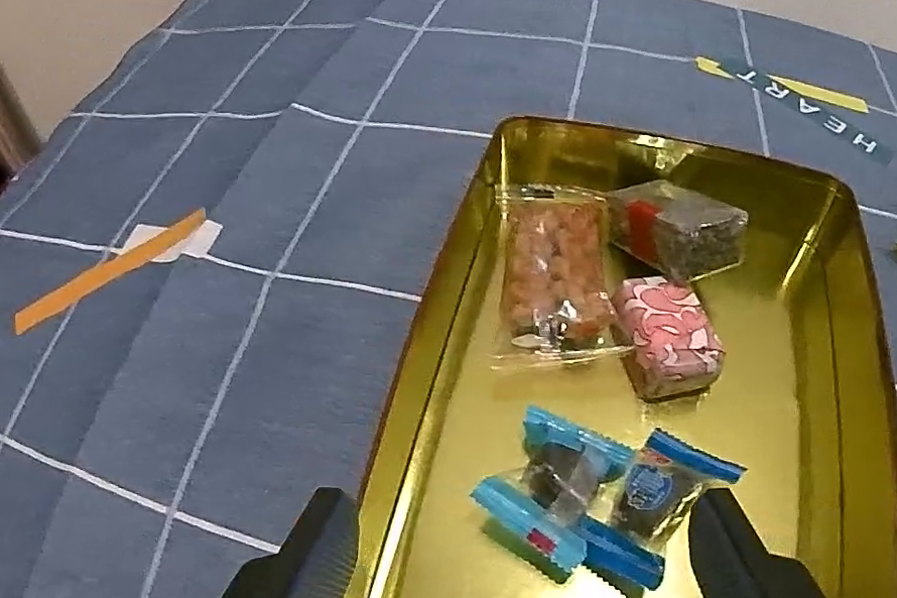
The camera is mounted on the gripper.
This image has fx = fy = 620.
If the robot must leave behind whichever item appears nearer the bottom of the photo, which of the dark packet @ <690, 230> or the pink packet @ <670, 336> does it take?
the dark packet
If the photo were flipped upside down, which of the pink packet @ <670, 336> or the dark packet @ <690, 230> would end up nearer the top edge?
the pink packet
